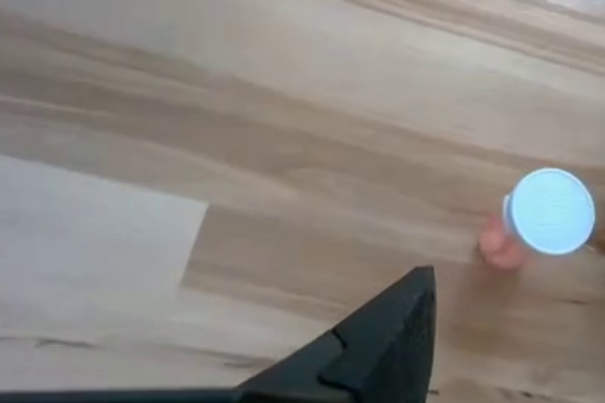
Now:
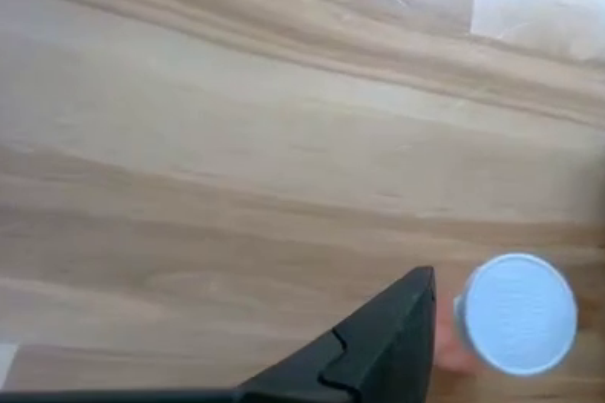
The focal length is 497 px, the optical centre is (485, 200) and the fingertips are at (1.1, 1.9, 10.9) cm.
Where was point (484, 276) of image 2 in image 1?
[528, 181]
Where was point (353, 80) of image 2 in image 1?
[444, 35]
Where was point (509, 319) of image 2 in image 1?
[542, 214]
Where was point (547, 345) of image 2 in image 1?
[568, 236]
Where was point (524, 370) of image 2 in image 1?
[551, 250]
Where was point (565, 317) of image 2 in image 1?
[585, 220]
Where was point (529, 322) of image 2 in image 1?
[556, 219]
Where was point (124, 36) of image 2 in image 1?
out of view
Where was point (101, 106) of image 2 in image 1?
[258, 42]
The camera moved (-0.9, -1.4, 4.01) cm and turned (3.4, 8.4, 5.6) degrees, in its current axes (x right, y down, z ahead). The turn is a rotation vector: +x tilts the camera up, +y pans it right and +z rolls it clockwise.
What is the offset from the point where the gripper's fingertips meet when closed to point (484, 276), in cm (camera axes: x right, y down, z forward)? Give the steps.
Match in image 1: (528, 181)
Lens distortion: small
Without the rotation = (528, 181) rotated by (-3.4, -8.4, -5.6) degrees = (454, 210)
Disparity in y = 210 − 276 = -66 px
Pixels from centre = 210 − 200 = 10 px
Depth = (focal length × move down − pixels from centre × move ahead) ÷ disparity = (497 × (-1.4) − 10 × 4.01) ÷ (-66) = (-695.8 − 40.1) ÷ (-66) = -735.9 ÷ (-66) = 11.2 cm
Right of the camera = (x − centre x) × depth ÷ focal length = (484 − 485) × 11.2 ÷ 497 = 0.0 cm
Down from the camera = (y − centre y) × depth ÷ focal length = (276 − 200) × 11.2 ÷ 497 = 1.7 cm
From the fingertips = (right, down, depth) − fingertips = (0.0, 1.7, 11.2) − (1.1, 1.9, 10.9) = (-1.1, -0.2, 0.3) cm
Would the fingertips close on that exact spot? yes
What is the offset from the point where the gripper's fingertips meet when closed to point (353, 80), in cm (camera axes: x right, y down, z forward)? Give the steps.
Match in image 1: (444, 35)
Lens distortion: small
Without the rotation = (444, 35) rotated by (-3.4, -8.4, -5.6) degrees = (356, 72)
Disparity in y = 72 − 80 = -8 px, too small to triangulate
Estimated depth ≈ 18.4 cm
Right of the camera = (x − centre x) × depth ÷ focal length = (353 − 485) × 18.4 ÷ 497 = -4.9 cm
Down from the camera = (y − centre y) × depth ÷ focal length = (80 − 200) × 18.4 ÷ 497 = -4.4 cm
From the fingertips = (right, down, depth) − fingertips = (-4.9, -4.4, 18.4) − (1.1, 1.9, 10.9) = (-6.0, -6.3, 7.5) cm
Would the fingertips close on that exact spot? no
